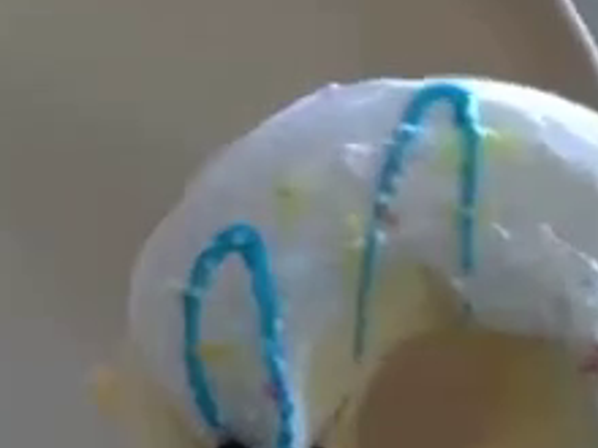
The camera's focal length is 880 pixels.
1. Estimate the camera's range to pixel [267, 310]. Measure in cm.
10.5 cm.
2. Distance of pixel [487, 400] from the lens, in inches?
4.5 in.
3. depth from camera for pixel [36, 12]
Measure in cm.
19.0 cm.
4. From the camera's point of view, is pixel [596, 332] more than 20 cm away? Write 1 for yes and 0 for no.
0
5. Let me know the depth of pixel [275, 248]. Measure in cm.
10.6 cm.
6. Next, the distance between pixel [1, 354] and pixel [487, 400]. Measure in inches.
3.8 in.
